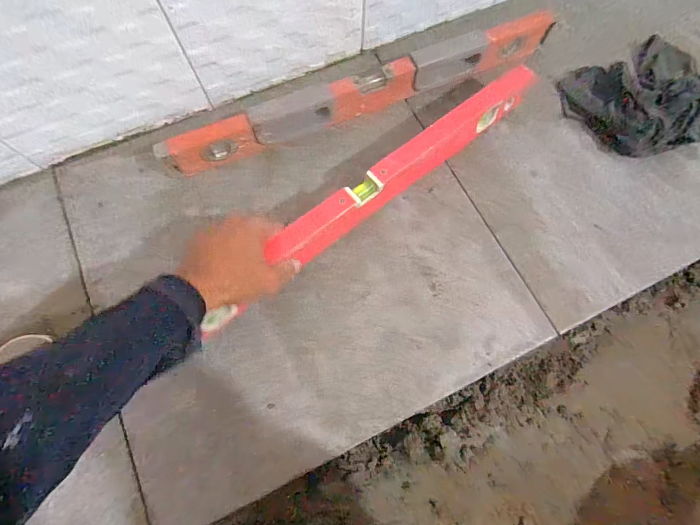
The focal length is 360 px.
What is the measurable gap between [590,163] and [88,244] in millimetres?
703

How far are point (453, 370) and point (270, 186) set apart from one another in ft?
1.11

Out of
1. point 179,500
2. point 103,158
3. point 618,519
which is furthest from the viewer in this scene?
point 103,158

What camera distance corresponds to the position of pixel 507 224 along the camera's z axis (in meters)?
0.48

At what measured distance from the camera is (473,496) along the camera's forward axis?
0.45 meters

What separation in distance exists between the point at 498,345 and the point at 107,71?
22.97 inches

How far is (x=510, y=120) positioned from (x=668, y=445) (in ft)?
1.58

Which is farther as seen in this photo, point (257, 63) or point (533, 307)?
point (257, 63)

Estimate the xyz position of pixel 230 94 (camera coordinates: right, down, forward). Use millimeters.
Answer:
(-179, -254, 537)

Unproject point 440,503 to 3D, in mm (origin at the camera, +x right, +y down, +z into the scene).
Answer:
(112, 299, 442)

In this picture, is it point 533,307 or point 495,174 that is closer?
point 533,307

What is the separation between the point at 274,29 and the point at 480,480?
0.65 meters

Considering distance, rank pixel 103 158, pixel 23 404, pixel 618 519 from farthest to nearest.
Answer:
pixel 103 158 > pixel 618 519 > pixel 23 404

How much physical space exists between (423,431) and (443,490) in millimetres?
84

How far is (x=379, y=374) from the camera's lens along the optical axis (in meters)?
0.43

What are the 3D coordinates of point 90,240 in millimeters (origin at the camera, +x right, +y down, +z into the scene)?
(-341, -29, 469)

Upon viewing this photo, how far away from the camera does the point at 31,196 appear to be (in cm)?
49.7

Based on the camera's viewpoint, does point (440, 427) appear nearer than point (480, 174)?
Yes

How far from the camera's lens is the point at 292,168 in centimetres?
50.1

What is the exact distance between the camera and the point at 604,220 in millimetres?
486

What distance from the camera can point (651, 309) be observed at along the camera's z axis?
0.49 m

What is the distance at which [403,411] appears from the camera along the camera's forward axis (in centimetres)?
41.4

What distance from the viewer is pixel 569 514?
433 millimetres
